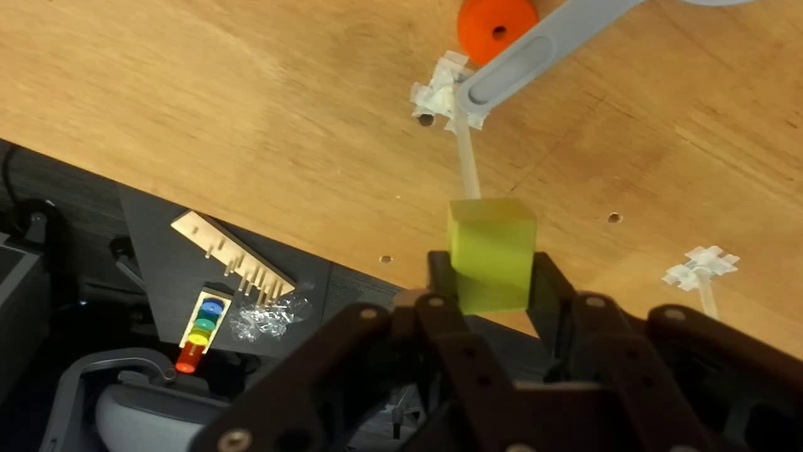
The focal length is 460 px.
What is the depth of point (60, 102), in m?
0.277
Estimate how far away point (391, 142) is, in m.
0.290
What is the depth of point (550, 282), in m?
0.143
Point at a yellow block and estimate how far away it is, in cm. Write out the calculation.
Location: (495, 257)
Endpoints: (491, 198), (495, 311)
Span in the image = sqrt((495 - 491)**2 + (311 - 198)**2) = 113 px
Real span ~ 4.0 cm
Distance = focal length * real span / span in the image = 460 * 4.0 / 113 = 16.3 cm
